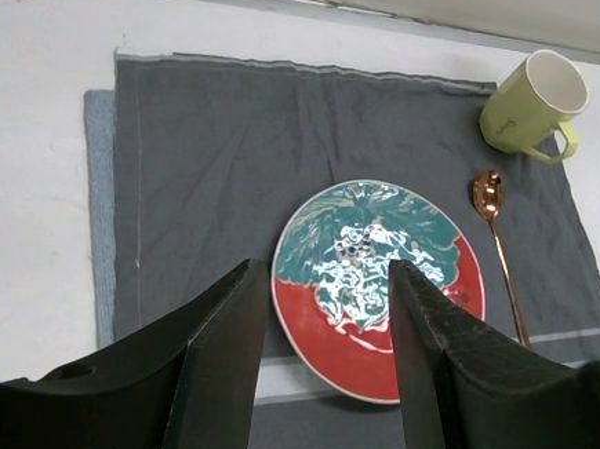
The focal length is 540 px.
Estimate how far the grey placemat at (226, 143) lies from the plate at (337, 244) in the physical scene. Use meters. roughly 0.147 meters
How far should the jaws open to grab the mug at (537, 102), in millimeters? Approximately 94 millimeters.
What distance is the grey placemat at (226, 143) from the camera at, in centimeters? The grey placemat at (226, 143) sits about 53.1 centimeters away.
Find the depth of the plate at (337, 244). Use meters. 0.526 meters or so.
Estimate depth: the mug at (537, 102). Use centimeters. 56.8 centimeters or so.
